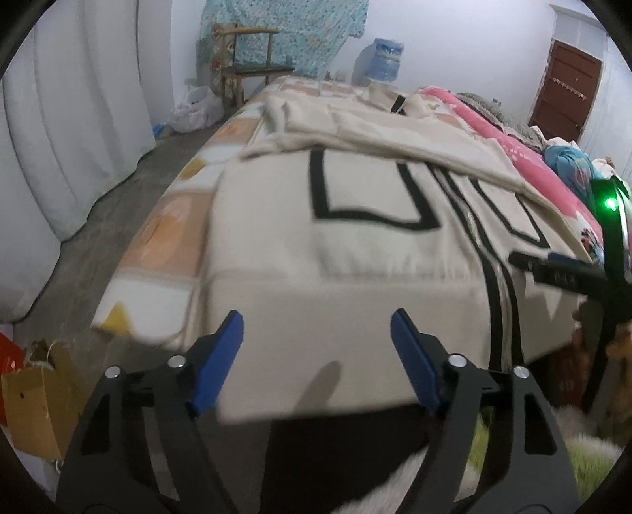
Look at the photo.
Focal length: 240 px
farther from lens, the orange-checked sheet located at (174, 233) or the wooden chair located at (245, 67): wooden chair
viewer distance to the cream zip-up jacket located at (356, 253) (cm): 17
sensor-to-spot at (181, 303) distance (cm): 14
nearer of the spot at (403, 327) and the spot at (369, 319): spot at (403, 327)
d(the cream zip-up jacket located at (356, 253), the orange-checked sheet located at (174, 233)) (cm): 14
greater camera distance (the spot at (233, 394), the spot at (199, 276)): spot at (199, 276)
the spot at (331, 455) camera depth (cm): 10
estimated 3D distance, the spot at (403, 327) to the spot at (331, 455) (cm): 8
